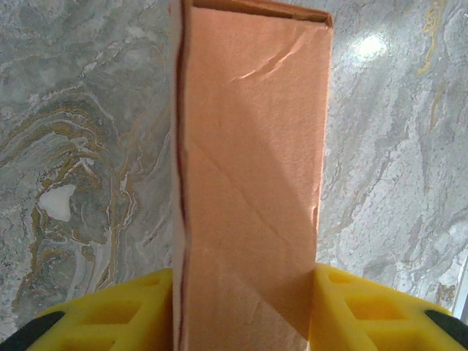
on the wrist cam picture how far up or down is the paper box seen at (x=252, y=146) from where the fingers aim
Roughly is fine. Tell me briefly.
Looks like 5 cm up.
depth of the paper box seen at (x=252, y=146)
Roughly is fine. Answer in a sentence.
It's about 7 cm away.
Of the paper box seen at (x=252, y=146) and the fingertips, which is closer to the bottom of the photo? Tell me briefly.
The fingertips are closer to the bottom edge than the paper box seen at (x=252, y=146).
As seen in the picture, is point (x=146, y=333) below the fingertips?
Yes.
